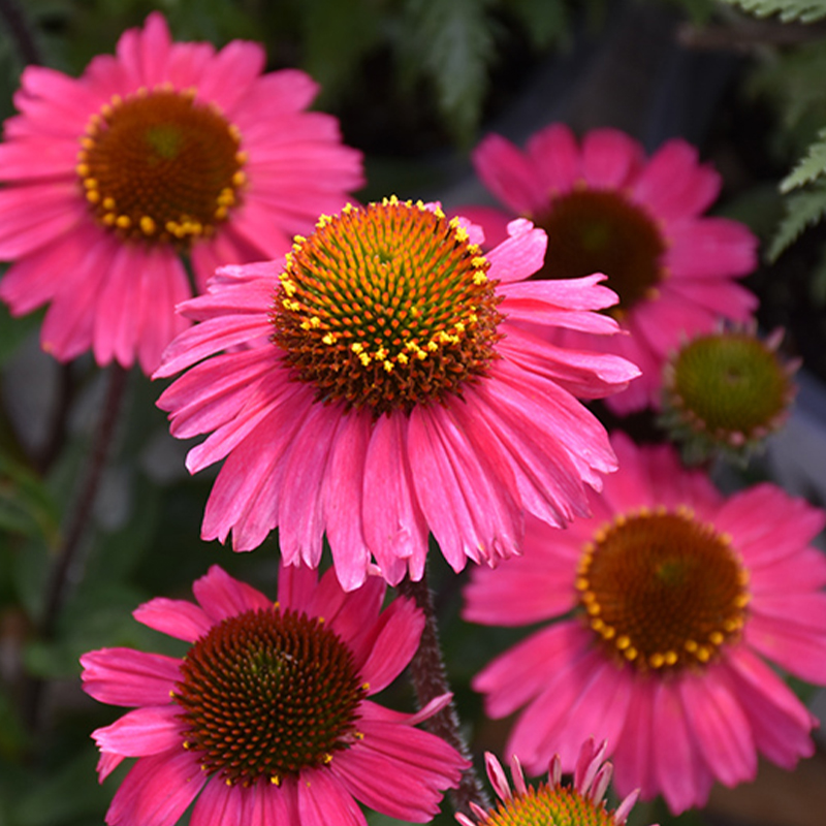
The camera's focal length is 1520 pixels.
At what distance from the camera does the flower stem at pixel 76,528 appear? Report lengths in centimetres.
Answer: 33.9
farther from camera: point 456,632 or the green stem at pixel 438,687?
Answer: point 456,632
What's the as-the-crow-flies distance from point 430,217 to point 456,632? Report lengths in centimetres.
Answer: 16.7
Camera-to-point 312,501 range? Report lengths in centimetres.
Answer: 21.6
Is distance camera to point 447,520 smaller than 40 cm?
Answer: yes
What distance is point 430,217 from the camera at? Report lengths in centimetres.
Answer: 22.8
